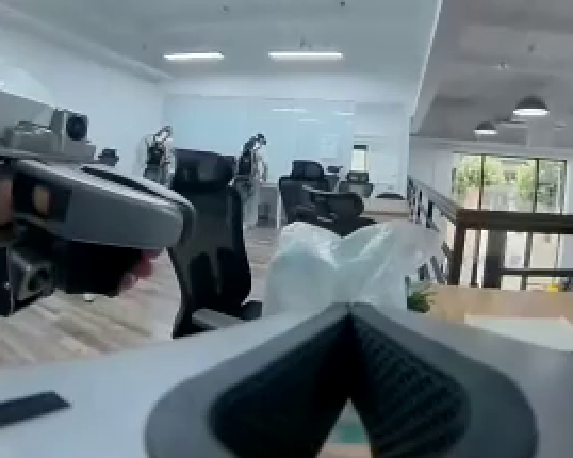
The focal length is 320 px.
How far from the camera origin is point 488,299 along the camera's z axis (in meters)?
0.976

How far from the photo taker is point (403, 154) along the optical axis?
5522 mm

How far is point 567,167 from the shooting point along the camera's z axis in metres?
4.937

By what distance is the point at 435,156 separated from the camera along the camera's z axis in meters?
5.634

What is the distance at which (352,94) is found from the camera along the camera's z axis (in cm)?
546.7

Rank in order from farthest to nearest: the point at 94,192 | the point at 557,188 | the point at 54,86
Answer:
the point at 557,188
the point at 54,86
the point at 94,192

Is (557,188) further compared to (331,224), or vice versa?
(557,188)

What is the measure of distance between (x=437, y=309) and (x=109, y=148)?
19.949ft

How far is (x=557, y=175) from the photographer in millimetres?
5081

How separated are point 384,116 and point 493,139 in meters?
2.284

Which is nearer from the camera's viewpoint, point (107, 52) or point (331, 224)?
point (331, 224)

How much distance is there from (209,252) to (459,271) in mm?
1059

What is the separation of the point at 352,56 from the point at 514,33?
115.64 inches

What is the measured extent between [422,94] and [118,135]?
17.461ft

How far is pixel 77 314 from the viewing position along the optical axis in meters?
2.241

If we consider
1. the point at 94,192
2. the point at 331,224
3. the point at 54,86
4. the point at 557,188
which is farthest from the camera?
the point at 557,188

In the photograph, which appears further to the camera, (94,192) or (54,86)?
(54,86)

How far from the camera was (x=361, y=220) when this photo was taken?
5.505ft

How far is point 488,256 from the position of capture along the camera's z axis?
117.6 centimetres

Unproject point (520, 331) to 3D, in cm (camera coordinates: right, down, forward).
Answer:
(50.2, 25.8, 61.6)

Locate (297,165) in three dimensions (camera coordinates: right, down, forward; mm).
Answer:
(86, -555, 2813)

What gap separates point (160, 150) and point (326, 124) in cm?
310.9

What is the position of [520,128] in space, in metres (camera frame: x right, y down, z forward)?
(4.606, -1.786, 5.079)
